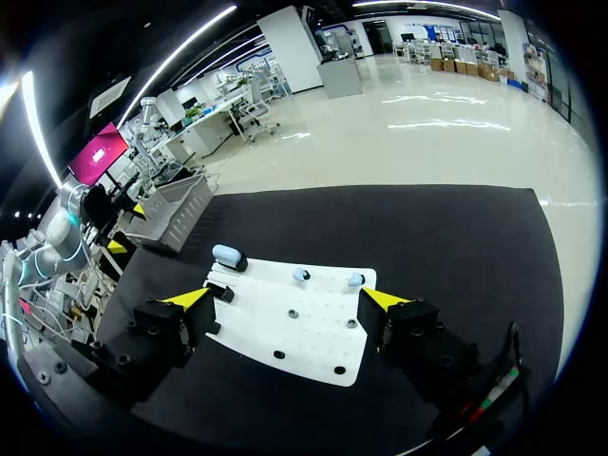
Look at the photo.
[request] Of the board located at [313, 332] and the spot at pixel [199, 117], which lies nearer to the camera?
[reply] The board located at [313, 332]
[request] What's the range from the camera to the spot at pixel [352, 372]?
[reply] 17.5 cm
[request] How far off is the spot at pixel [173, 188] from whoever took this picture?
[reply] 63.8 cm
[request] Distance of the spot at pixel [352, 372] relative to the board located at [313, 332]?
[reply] 7.4 cm
